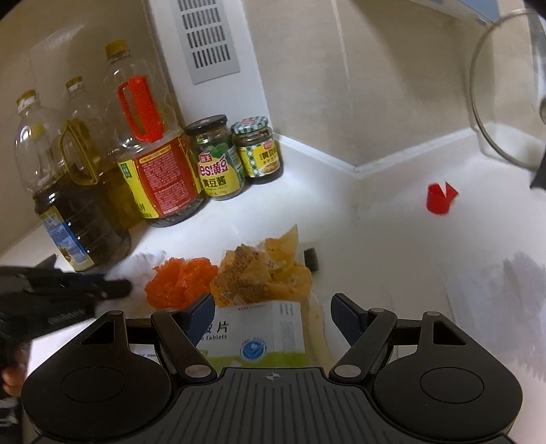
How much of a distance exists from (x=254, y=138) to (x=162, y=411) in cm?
37.3

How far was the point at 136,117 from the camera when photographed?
0.914ft

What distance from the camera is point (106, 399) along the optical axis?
40 mm

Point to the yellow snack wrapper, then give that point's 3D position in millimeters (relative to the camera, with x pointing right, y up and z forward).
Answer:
(262,269), at (-6, -25, 194)

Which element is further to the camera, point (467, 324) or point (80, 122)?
point (80, 122)

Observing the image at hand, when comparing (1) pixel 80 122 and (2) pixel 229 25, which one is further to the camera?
(2) pixel 229 25

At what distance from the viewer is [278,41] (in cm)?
27.5

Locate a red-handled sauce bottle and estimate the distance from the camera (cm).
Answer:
(153, 164), 30.9 cm

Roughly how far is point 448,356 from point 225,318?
165 millimetres

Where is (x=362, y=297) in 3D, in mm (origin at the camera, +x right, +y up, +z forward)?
(80, -53, 208)

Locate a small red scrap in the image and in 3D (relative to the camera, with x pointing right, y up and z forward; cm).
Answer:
(440, 198), at (20.4, 4.5, 25.7)

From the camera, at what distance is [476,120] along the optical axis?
30.9 cm

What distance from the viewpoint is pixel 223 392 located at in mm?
49

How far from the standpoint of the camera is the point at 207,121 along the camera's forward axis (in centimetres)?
34.0

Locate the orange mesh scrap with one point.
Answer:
(182,281)

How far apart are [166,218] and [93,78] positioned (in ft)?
0.956

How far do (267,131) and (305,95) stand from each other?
9.4 cm

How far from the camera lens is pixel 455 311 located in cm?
16.8

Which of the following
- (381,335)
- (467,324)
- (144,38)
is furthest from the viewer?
(144,38)

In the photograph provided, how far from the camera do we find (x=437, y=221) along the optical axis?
257mm

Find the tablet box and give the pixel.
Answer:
[259, 335]

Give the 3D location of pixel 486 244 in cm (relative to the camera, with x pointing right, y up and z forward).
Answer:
(24.1, -1.0, 21.1)
